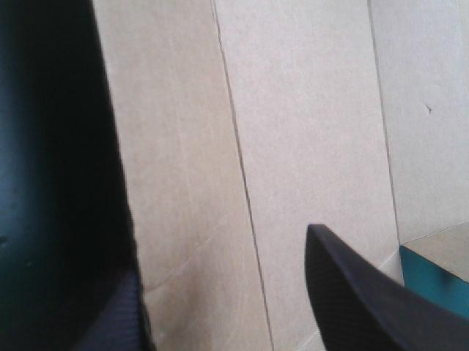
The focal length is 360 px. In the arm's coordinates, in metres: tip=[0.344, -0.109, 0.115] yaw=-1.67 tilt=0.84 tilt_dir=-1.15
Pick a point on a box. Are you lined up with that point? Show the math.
Box: pixel (293, 110)
Where the gripper would land if it went straight down: (162, 236)
Gap right in the image ≈ 0.098 m
Gap up in the image ≈ 0.062 m
Image right, in the arm's axes = (cos(yaw), sin(yaw)) = (cos(-1.67), sin(-1.67)) = (-0.099, -0.995)
Image up, in the arm's axes = (-sin(yaw), cos(yaw)) = (0.995, -0.099)
Move = gap right × image right + gap up × image up = 0.098 × (-0.099, -0.995) + 0.062 × (0.995, -0.099) = (0.052, -0.104) m
New position = tip + move = (0.344, -0.109) + (0.052, -0.104) = (0.396, -0.213) m
Length of the move = √(0.052² + (-0.104)²) = 0.116 m
Lined up (within 0.02 m)? 0.116 ≥ 0.02, so no
